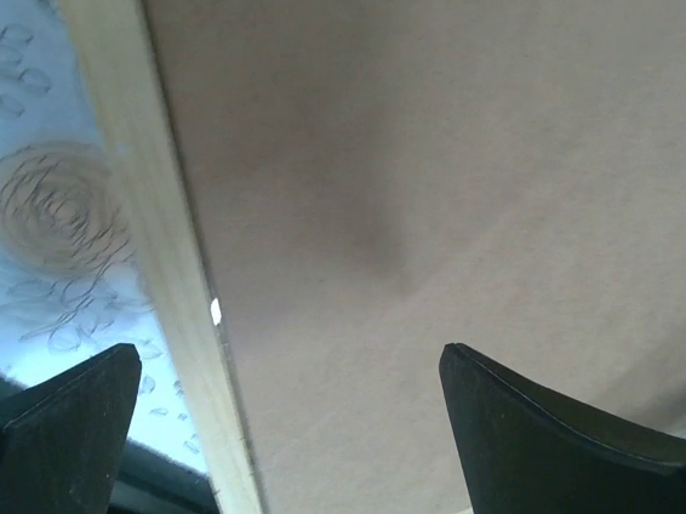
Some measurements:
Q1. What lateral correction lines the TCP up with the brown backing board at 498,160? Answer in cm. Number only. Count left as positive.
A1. -6.2

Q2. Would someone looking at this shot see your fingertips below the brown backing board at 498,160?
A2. yes

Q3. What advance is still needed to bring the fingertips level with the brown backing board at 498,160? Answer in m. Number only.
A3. 0.046

